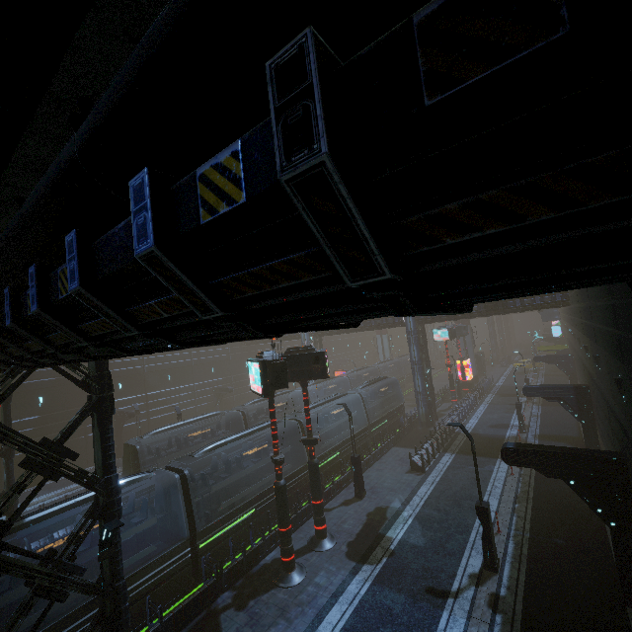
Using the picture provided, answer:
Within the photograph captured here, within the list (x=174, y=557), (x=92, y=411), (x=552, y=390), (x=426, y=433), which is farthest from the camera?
(x=426, y=433)

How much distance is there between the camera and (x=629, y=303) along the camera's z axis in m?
6.55

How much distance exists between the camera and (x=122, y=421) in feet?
106

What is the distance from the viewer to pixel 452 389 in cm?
3716

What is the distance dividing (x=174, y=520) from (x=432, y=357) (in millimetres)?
74306

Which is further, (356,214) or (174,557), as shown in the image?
(174,557)

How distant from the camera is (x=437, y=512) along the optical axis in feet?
55.4

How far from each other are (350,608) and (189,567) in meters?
6.92

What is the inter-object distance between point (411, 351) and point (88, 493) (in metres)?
26.9

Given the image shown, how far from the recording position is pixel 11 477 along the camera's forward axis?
17094mm

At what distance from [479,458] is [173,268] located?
26.5 meters

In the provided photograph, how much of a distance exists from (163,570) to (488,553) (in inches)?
510

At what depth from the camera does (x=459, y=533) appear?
14969 millimetres

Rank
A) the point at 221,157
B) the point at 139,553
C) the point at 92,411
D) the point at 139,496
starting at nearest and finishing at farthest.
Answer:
the point at 221,157
the point at 92,411
the point at 139,553
the point at 139,496

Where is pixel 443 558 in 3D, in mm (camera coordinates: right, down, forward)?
(5470, 10369, 13516)

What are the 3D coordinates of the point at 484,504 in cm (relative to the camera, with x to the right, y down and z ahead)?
(683, 763, 1282)

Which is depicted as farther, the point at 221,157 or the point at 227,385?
the point at 227,385

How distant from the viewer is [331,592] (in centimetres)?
1245

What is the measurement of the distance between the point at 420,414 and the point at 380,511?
15129 mm

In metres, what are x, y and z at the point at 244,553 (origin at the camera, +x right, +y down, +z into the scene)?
(-3.18, 10.55, 14.04)

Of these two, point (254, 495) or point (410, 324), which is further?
point (410, 324)

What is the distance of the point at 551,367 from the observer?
55125 mm

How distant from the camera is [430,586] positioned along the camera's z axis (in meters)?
12.2
